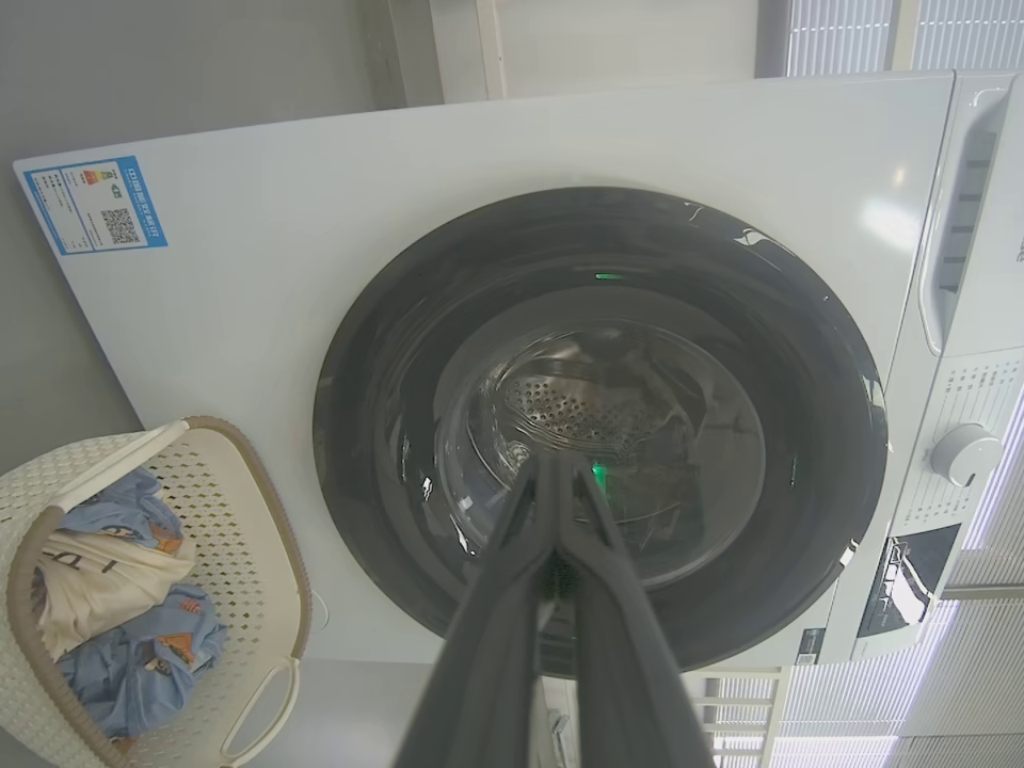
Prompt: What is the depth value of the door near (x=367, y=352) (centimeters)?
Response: 41.4 centimeters

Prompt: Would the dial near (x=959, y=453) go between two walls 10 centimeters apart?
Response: yes

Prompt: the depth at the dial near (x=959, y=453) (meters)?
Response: 0.455 meters

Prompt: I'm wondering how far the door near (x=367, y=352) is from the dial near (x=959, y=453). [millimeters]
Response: 515 millimeters

